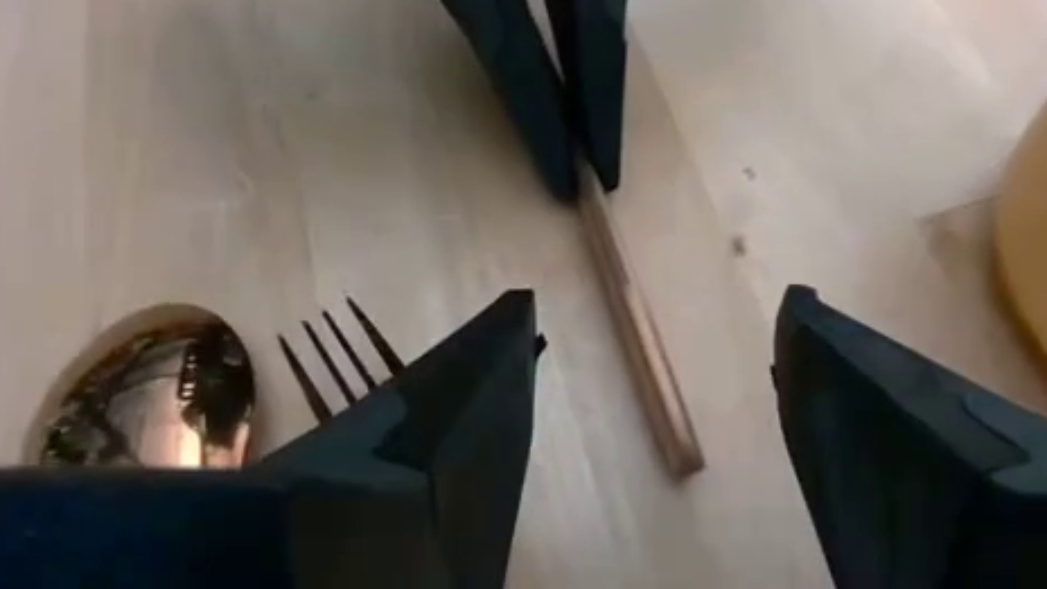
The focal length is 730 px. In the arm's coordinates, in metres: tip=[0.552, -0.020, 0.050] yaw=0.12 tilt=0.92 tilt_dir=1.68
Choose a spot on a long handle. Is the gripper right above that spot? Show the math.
Long handle: at (657, 387)
Going straight down, the gripper lands at: (636, 408)
Error right in the picture ≈ 0.005 m
Error up in the picture ≈ 0.004 m
Picture right, in the arm's axes = (cos(yaw), sin(yaw)) = (cos(0.12), sin(0.12)) = (0.993, 0.120)
Picture up, in the arm's axes = (-sin(yaw), cos(yaw)) = (-0.120, 0.993)
Move = error right × picture right + error up × picture up = 0.005 × (0.993, 0.120) + 0.004 × (-0.120, 0.993) = (0.004, 0.005) m
New position = tip + move = (0.552, -0.020) + (0.004, 0.005) = (0.556, -0.015) m
Length of the move = √(0.004² + 0.005²) = 0.006 m
Lined up (within 0.02 m)? 0.006 < 0.02, so yes
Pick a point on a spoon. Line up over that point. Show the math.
Spoon: at (145, 407)
Going straight down, the gripper lands at: (636, 408)
Error right in the picture ≈ -0.099 m
Error up in the picture ≈ -0.002 m
Picture right, in the arm's axes = (cos(yaw), sin(yaw)) = (cos(0.12), sin(0.12)) = (0.993, 0.120)
Picture up, in the arm's axes = (-sin(yaw), cos(yaw)) = (-0.120, 0.993)
Move = error right × picture right + error up × picture up = -0.099 × (0.993, 0.120) + (-0.002) × (-0.120, 0.993) = (-0.098, -0.014) m
New position = tip + move = (0.552, -0.020) + (-0.098, -0.014) = (0.454, -0.034) m
Length of the move = √((-0.098)² + (-0.014)²) = 0.099 m
Lined up already (within 0.02 m)? 0.099 ≥ 0.02, so no
